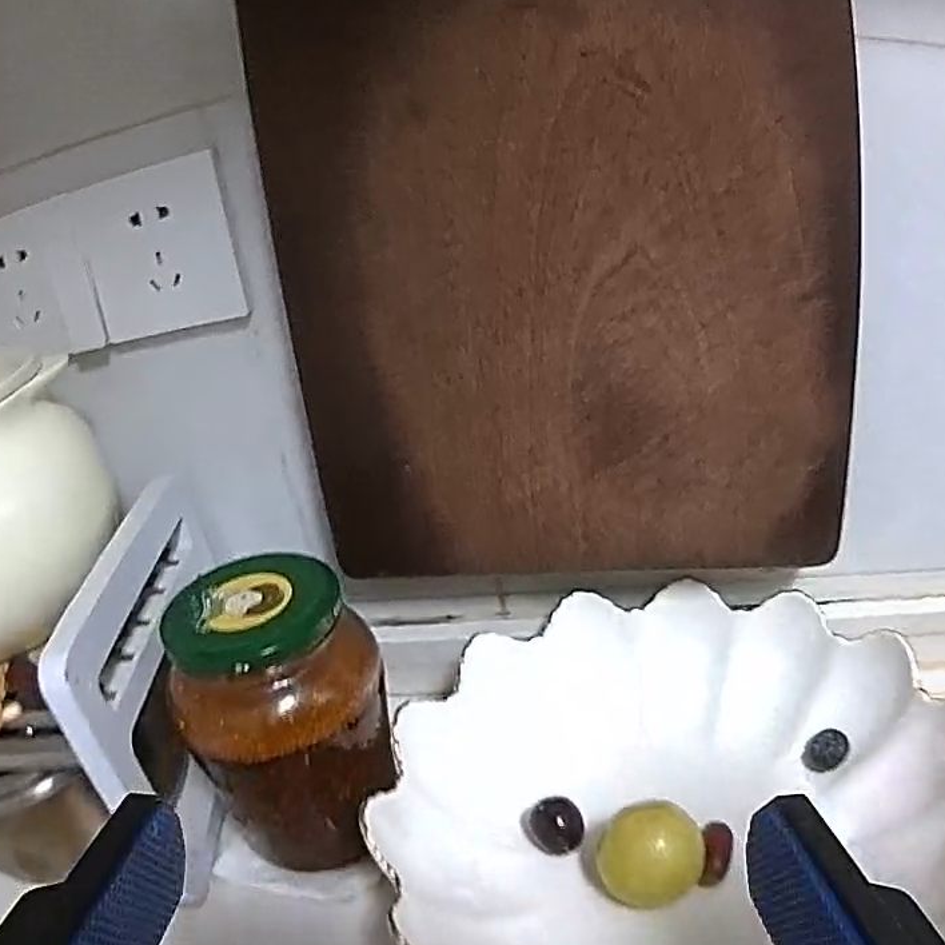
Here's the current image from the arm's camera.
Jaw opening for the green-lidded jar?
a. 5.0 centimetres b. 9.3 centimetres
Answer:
b. 9.3 centimetres
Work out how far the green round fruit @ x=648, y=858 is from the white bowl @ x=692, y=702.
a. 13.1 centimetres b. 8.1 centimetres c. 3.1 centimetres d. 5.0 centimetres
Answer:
a. 13.1 centimetres
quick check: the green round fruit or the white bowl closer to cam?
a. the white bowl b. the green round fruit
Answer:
b. the green round fruit
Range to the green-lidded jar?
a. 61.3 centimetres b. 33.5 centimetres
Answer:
b. 33.5 centimetres
